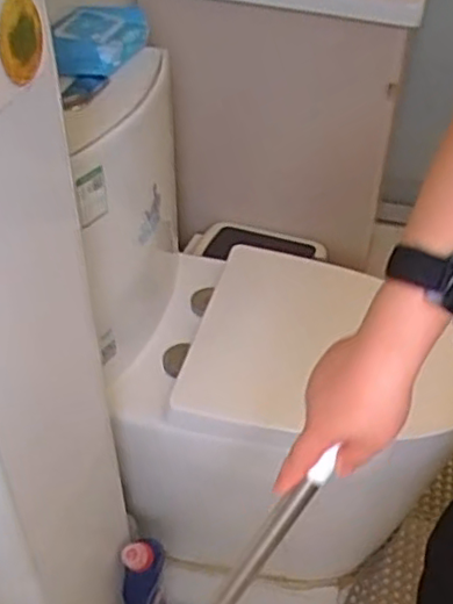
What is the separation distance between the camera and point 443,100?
1793 mm

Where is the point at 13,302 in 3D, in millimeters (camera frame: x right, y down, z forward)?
(-307, 2, 1075)

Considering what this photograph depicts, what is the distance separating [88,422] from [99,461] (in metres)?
0.07

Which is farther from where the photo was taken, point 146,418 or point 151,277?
point 151,277

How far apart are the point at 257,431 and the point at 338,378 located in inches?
21.28

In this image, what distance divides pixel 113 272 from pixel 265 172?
0.44 metres

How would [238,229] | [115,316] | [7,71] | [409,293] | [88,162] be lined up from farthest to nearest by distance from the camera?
[238,229], [115,316], [88,162], [7,71], [409,293]

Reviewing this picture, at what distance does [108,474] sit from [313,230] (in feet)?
2.42

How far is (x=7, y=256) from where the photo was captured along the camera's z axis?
109.5 centimetres

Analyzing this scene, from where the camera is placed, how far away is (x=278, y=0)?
1.12m

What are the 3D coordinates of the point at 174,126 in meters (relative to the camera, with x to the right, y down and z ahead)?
(-0.085, -0.295, 1.229)

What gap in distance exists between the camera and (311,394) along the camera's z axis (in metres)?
0.51

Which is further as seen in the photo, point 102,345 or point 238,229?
point 238,229

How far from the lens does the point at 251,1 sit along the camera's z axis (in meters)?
1.12

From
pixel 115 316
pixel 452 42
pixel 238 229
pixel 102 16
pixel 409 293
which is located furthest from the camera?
pixel 452 42

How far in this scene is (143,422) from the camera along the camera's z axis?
40.22 inches

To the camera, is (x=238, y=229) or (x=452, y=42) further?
(x=452, y=42)

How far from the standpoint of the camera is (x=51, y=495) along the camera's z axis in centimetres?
106.3

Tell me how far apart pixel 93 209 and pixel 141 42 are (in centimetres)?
29.0

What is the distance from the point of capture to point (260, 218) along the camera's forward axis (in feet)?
5.01

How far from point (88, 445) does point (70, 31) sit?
1.892 feet

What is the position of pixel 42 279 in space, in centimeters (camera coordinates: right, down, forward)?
(-27.6, -3.3, 111.5)

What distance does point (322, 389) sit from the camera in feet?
1.62
